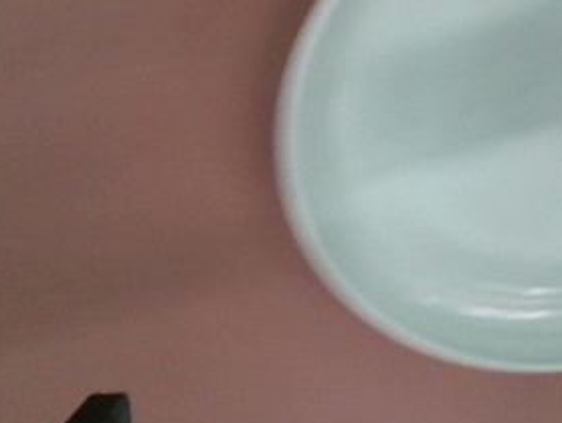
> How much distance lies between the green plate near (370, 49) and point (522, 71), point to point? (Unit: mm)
about 52 mm
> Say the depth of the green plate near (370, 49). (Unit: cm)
about 24.5 cm
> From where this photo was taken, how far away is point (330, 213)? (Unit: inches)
about 10.6 in
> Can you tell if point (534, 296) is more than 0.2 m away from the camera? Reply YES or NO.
YES
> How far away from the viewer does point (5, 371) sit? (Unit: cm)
about 34.7 cm
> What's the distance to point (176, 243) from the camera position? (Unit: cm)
about 30.4 cm
